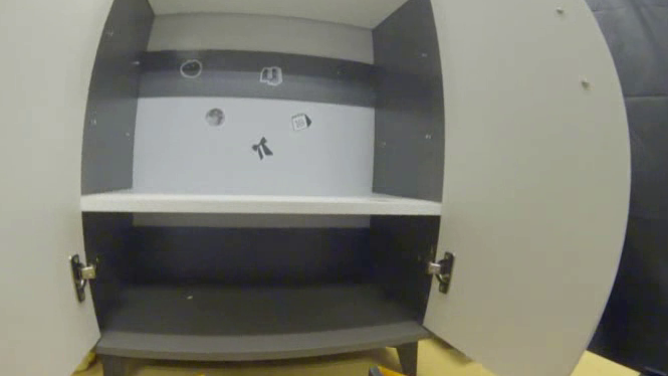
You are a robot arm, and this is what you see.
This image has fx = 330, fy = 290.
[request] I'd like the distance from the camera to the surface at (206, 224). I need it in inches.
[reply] ~22.0 inches.
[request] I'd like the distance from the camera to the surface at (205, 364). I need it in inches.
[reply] ~17.6 inches.
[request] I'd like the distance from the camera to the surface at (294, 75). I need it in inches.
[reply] ~25.3 inches.
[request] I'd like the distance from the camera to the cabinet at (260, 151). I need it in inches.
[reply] ~24.9 inches.
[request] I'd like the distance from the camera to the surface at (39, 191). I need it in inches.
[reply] ~7.8 inches.
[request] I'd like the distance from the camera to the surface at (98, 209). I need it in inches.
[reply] ~11.2 inches.
